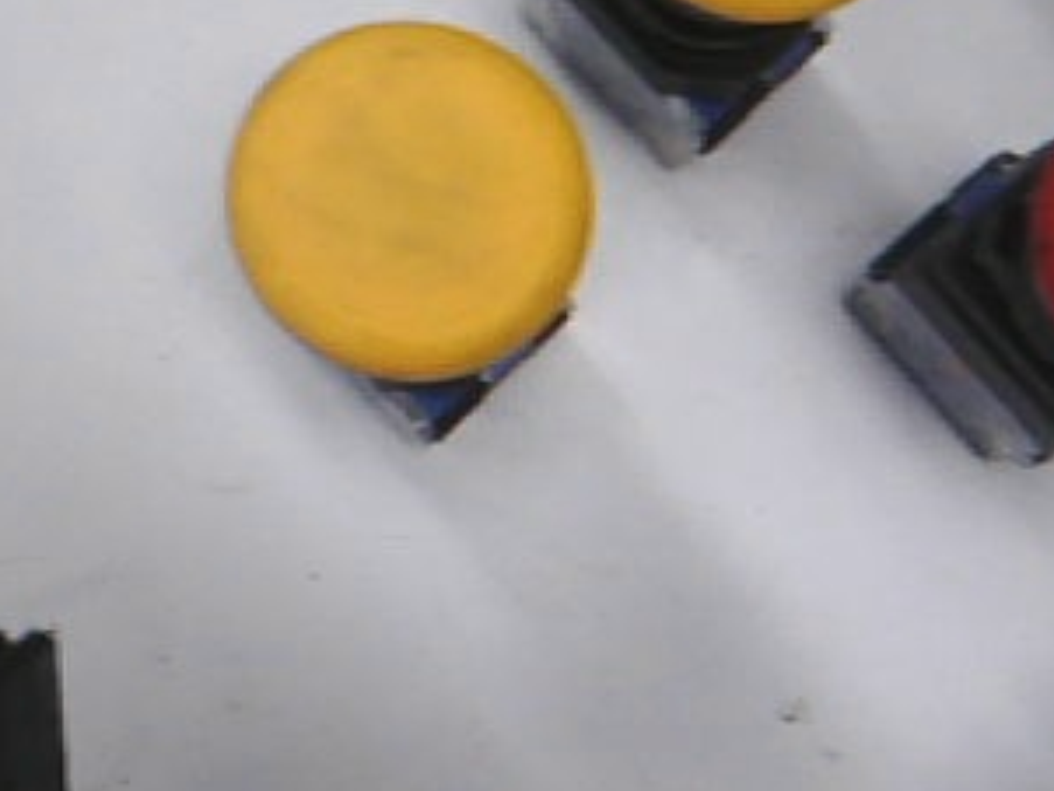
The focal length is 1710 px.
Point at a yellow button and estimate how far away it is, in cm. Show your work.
Pixel: (411, 190)
Edge pixels: (282, 70), (542, 330)
Apparent size = sqrt((542 - 282)**2 + (330 - 70)**2) = 368 px
Actual size ~ 3.8 cm
Distance = focal length * actual size / apparent size = 1710 * 3.8 / 368 = 17.7 cm
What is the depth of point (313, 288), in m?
0.173
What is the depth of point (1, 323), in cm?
24.0
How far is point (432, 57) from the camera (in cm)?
17.8
